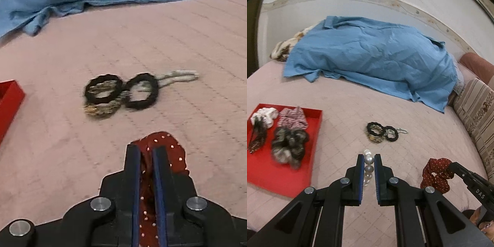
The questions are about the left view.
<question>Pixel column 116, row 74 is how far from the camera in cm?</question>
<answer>37.9 centimeters</answer>
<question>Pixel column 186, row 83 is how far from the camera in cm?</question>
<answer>31.9 centimeters</answer>
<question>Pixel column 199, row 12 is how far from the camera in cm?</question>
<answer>40.4 centimeters</answer>
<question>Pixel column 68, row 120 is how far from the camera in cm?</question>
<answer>35.3 centimeters</answer>
